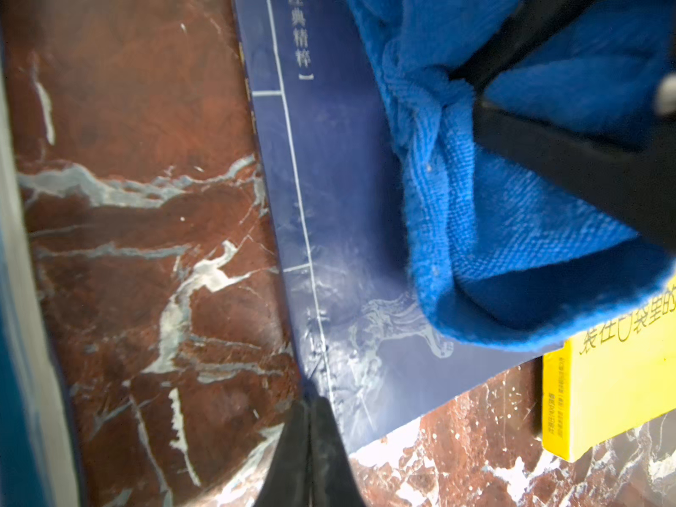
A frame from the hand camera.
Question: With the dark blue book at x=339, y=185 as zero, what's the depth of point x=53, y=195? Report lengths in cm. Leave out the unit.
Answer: -3.5

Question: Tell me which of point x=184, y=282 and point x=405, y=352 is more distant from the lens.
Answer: point x=405, y=352

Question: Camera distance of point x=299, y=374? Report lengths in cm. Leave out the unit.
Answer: 9.9

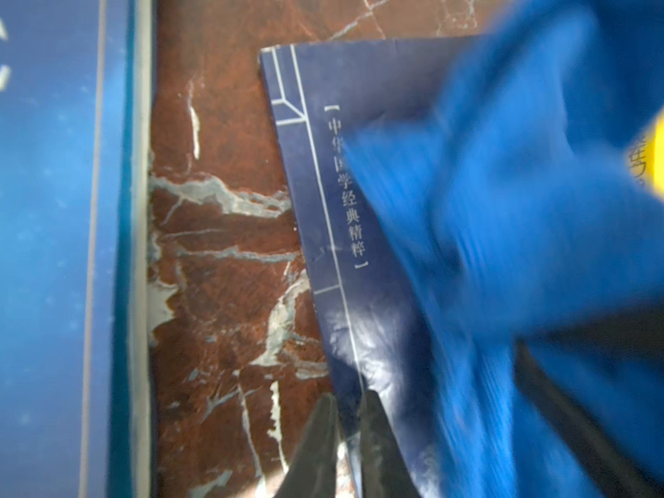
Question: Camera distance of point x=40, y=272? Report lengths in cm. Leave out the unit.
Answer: 7.1

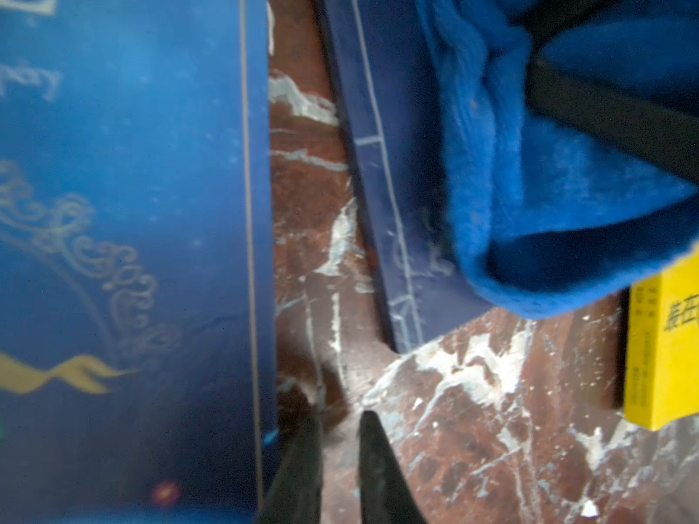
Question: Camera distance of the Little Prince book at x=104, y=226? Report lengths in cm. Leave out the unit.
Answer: 7.0

